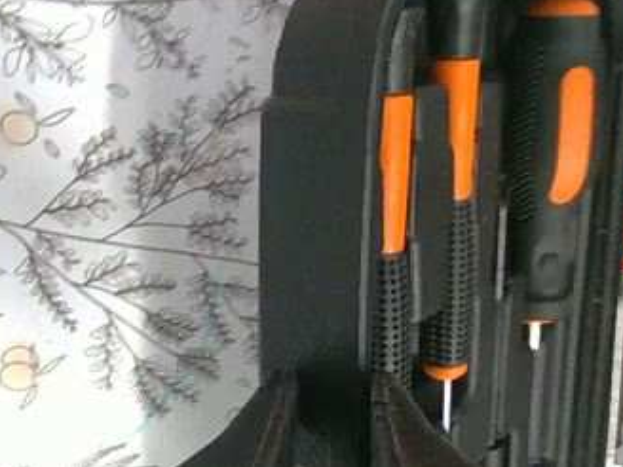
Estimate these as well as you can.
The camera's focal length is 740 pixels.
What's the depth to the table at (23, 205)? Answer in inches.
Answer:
approximately 8.0 inches
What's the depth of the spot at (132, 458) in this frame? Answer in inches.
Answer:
approximately 9.0 inches
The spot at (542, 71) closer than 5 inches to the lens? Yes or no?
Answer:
no
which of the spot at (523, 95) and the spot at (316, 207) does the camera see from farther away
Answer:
the spot at (523, 95)
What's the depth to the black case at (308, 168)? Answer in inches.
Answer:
approximately 5.9 inches
